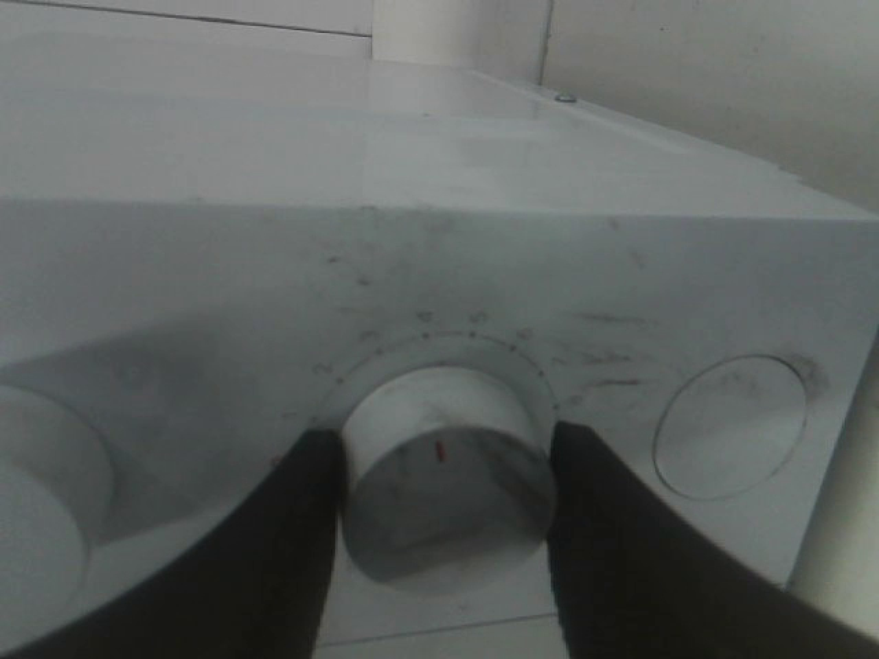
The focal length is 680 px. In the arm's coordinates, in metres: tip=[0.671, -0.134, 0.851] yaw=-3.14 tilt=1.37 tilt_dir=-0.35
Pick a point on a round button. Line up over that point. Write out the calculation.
Round button: pixel (731, 429)
Going straight down, the gripper lands at: (440, 480)
Error right in the image ≈ -0.006 m, after correcting for the viewing angle (in raw pixels, the point is right of the landing spot)
Error up in the image ≈ 0.005 m
Image right, in the arm's axes = (cos(yaw), sin(yaw)) = (cos(-3.14), sin(-3.14)) = (-1.000, -0.002)
Image up, in the arm's axes = (-sin(yaw), cos(yaw)) = (0.002, -1.000)
Move = error right * image right + error up * image up = -0.006 * (-1.000, -0.002) + 0.005 * (0.002, -1.000) = (0.006, -0.005) m
Target = tip + move = (0.671, -0.134) + (0.006, -0.005) = (0.677, -0.139) m
Length of the move = sqrt(0.006^2 + (-0.005)^2) = 0.008 m
Lined up already (within 0.02 m)? 0.008 < 0.02, so yes
